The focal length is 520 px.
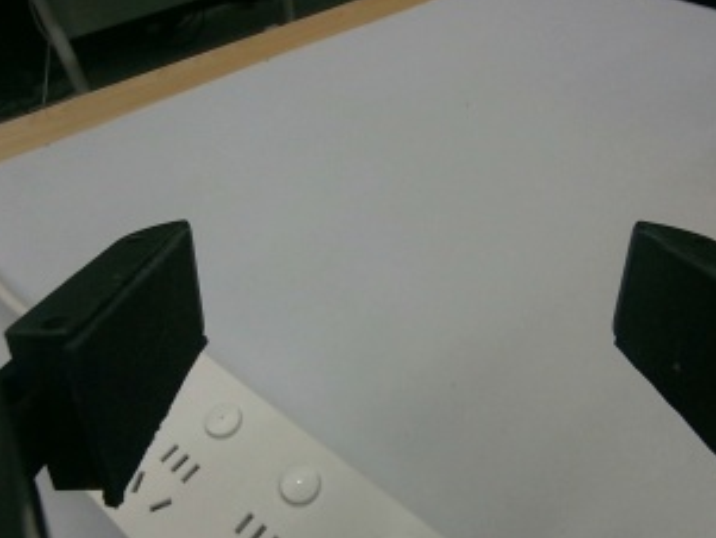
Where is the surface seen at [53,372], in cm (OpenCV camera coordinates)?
(-3.8, 1.3, 6.5)

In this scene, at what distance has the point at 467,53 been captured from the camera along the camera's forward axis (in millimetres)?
501

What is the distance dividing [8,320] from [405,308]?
0.219 m

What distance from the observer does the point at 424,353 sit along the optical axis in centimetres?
26.5

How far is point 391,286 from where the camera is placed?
296 mm

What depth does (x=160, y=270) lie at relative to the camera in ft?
0.279

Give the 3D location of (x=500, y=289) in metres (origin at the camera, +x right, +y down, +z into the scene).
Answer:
(0.081, 0.012, 0.291)

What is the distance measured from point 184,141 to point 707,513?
40.1 centimetres

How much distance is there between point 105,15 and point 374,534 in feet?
5.596

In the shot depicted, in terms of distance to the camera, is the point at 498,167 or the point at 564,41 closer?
the point at 498,167

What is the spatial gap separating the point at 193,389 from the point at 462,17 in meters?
0.509

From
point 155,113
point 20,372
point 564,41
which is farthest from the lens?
point 564,41

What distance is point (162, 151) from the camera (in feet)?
1.318

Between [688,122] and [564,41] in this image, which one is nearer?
[688,122]

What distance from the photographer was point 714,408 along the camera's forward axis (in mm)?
75

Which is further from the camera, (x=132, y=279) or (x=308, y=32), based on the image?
(x=308, y=32)

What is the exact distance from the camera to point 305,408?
0.247 m

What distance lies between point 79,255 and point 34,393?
0.292 meters

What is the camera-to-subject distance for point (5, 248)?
333 millimetres

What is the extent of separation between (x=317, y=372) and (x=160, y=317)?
182mm

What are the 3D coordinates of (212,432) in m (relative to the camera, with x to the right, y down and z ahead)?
(-0.058, 0.065, 0.207)

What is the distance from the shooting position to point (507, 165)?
1.215 feet

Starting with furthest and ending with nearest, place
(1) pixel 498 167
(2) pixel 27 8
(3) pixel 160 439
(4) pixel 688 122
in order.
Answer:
(2) pixel 27 8 → (4) pixel 688 122 → (1) pixel 498 167 → (3) pixel 160 439
